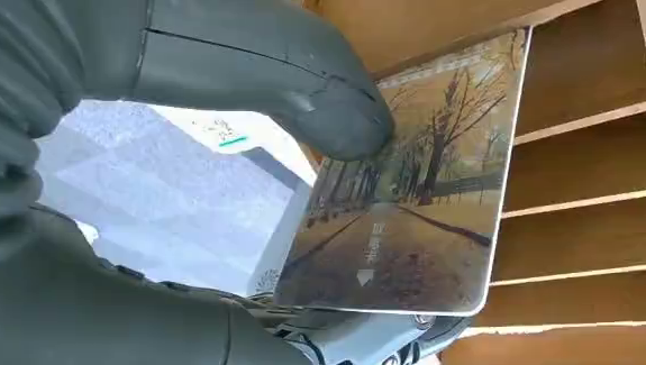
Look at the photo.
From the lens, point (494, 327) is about 18.4 cm away.
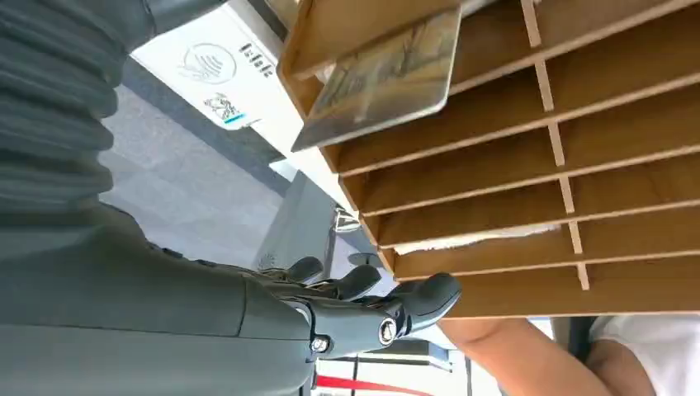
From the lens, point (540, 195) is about 17.6 cm away.
